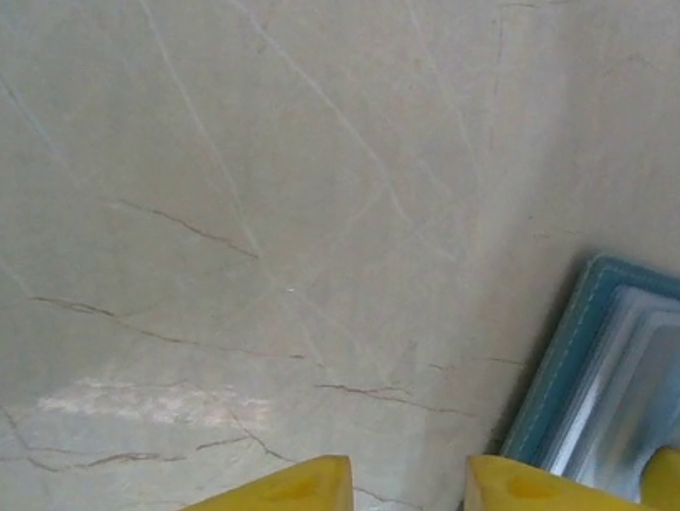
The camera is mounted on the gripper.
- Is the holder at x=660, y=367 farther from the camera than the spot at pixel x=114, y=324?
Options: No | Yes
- Yes
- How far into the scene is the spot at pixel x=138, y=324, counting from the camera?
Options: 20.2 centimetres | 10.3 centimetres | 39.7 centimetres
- 10.3 centimetres
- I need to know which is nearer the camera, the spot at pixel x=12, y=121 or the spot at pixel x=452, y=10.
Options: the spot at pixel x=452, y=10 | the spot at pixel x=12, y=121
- the spot at pixel x=12, y=121
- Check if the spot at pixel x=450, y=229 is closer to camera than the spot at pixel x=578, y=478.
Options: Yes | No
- Yes
